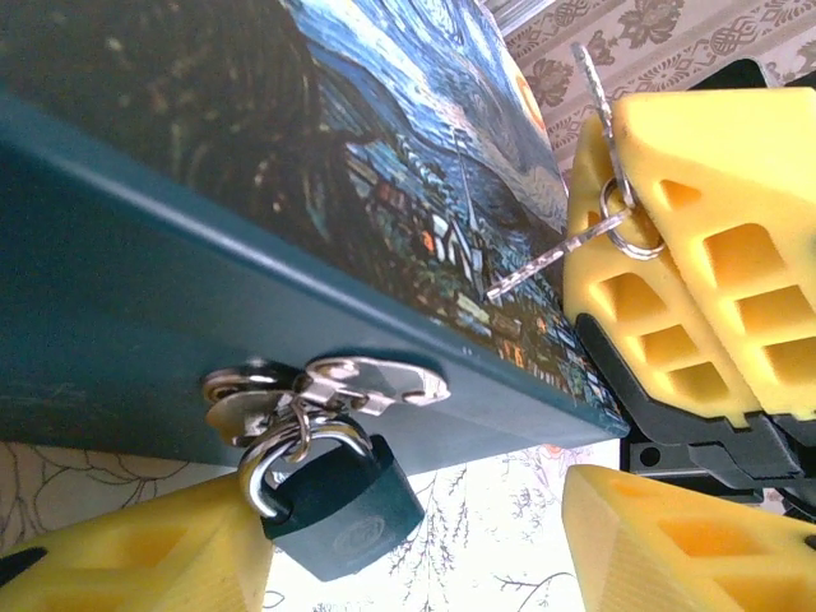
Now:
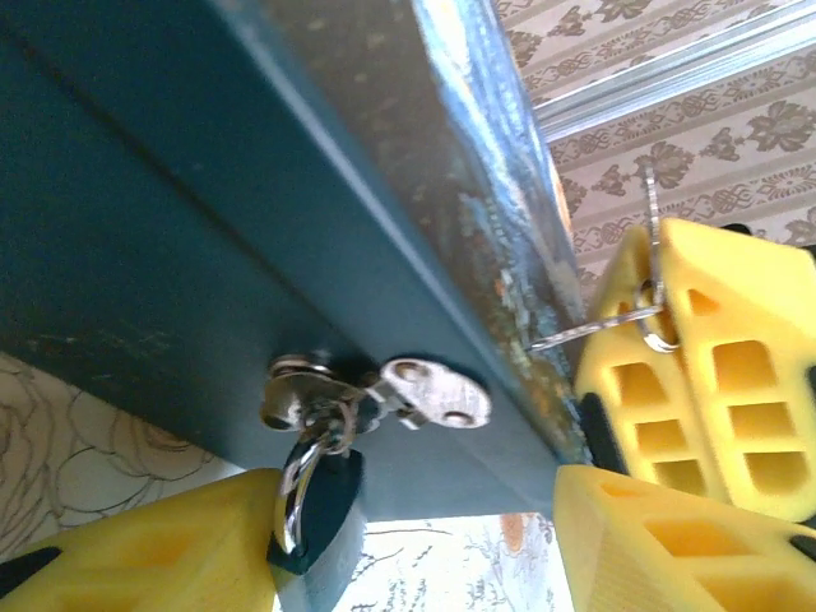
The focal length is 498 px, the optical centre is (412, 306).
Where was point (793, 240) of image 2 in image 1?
[807, 66]
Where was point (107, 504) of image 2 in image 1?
[98, 512]
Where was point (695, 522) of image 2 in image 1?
moved
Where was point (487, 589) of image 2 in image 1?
[533, 495]
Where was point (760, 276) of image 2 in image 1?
[739, 122]
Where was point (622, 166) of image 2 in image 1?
[607, 30]
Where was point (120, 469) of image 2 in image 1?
[104, 481]
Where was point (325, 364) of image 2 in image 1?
moved
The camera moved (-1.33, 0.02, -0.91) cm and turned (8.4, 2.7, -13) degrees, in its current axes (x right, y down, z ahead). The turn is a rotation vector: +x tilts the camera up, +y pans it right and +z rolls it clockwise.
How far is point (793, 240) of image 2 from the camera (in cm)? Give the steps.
In image 1: (807, 66)
Lens distortion: small
With the camera's turn undone = (807, 66) rotated by (-8.4, -2.7, 13) degrees = (786, 240)
Disparity in x = 786 − 793 = -7 px, too small to triangulate
Depth ≈ 56.9 cm
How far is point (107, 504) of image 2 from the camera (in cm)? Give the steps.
In image 1: (98, 512)
Lens distortion: small
With the camera's turn undone = (98, 512) rotated by (-8.4, -2.7, 13) degrees = (-10, 523)
Disparity in x = -10 − 107 = -117 px
Pixels from centre = -10 − 412 = -422 px
Depth = (focal length × move right − pixels from centre × move ahead) / disparity = (498 × (-1.33) − (-422) × (-0.91)) / (-117) = (-662.34 − 384.02) / (-117) = -1046.36 / (-117) = 8.9 cm
